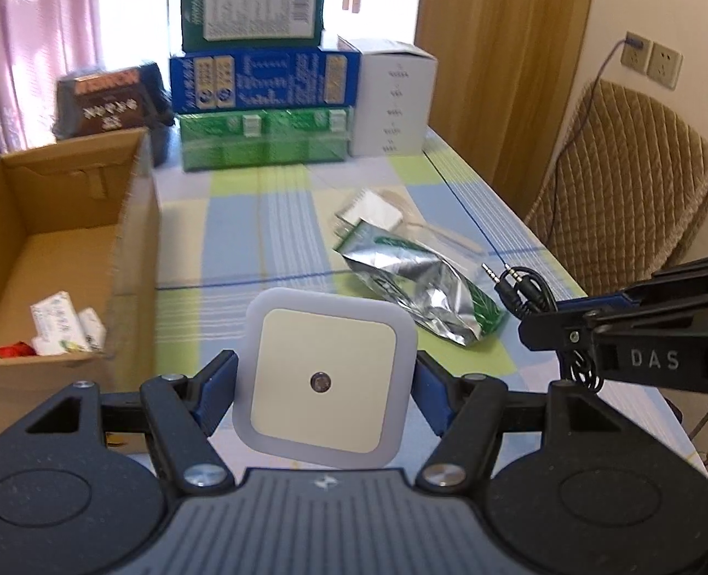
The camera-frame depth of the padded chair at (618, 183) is 766 mm.
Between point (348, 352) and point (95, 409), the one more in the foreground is point (95, 409).
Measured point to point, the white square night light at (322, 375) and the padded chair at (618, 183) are 921 mm apart.
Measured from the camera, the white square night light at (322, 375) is 131 mm away.
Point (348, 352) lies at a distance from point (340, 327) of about 9 mm.
